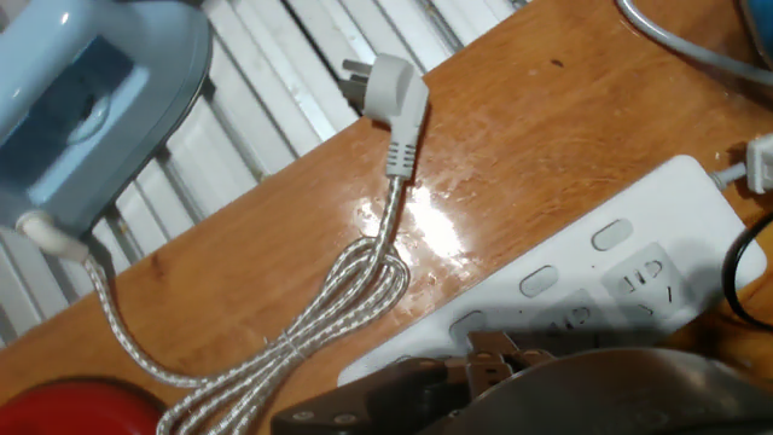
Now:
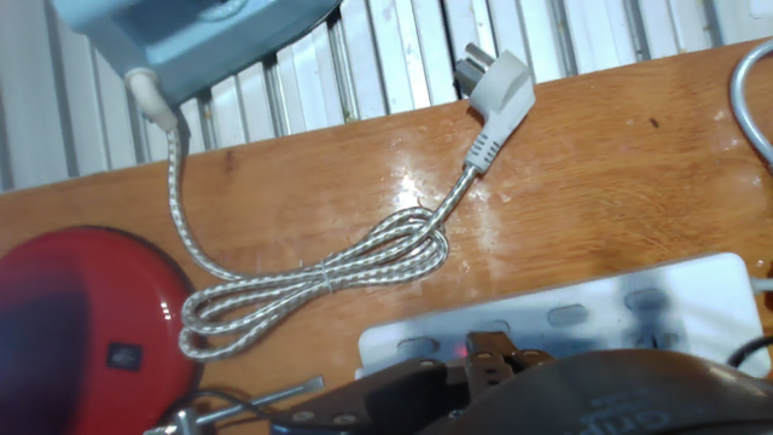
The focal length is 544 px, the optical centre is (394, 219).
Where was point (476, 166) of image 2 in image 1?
[399, 175]
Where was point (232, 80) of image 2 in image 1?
[132, 186]
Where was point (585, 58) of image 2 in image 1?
[464, 29]
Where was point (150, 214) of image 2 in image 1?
[99, 351]
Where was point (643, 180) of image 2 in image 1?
[570, 123]
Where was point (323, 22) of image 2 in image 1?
[199, 96]
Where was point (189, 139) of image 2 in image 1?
[111, 261]
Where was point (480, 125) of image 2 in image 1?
[388, 133]
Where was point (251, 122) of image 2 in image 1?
[166, 219]
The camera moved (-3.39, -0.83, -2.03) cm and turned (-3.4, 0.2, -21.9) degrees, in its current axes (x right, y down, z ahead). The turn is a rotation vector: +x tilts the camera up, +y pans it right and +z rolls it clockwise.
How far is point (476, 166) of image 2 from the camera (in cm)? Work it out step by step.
In image 1: (399, 175)
Lens distortion: small
With the camera's turn undone = (399, 175) rotated by (3.4, -0.2, 21.9) degrees = (419, 148)
Disparity in x = 419 - 476 = -57 px
Pixels from centre = 419 - 394 = 25 px
Depth = (focal length × move right - pixels from centre × move ahead) / disparity = (544 × (-3.39) - 25 × (-2.03)) / (-57) = (-1844.16 - (-50.75)) / (-57) = -1793.41 / (-57) = 31.5 cm
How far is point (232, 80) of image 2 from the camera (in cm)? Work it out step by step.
In image 1: (132, 186)
Lens distortion: small
With the camera's turn undone = (132, 186) rotated by (3.4, -0.2, 21.9) degrees = (165, 57)
Disparity in x = 165 - 232 = -67 px
Pixels from centre = 165 - 394 = -229 px
Depth = (focal length × move right - pixels from centre × move ahead) / disparity = (544 × (-3.39) - (-229) × (-2.03)) / (-67) = (-1844.16 - 464.87) / (-67) = -2309.03 / (-67) = 34.5 cm
